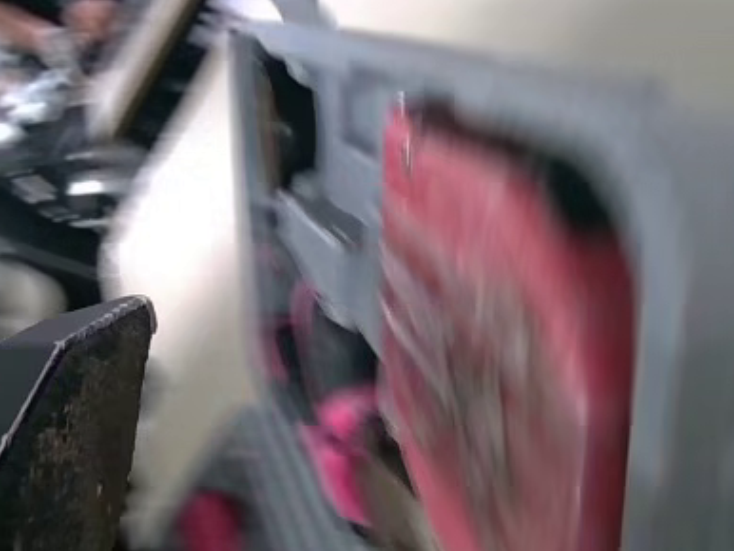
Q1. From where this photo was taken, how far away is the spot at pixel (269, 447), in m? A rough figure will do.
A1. The range from the camera to the spot at pixel (269, 447) is 0.26 m.

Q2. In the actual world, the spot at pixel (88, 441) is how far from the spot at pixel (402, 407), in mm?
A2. Taking depth into account, the spot at pixel (88, 441) and the spot at pixel (402, 407) are 48 mm apart.

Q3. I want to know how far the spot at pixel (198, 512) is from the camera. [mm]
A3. Measured from the camera, the spot at pixel (198, 512) is 269 mm away.

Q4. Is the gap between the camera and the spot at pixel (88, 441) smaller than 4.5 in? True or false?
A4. true

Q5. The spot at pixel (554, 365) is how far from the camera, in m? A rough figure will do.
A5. The camera is separated from the spot at pixel (554, 365) by 0.07 m.

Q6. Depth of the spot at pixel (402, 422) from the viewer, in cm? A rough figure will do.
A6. The camera is separated from the spot at pixel (402, 422) by 11 cm.

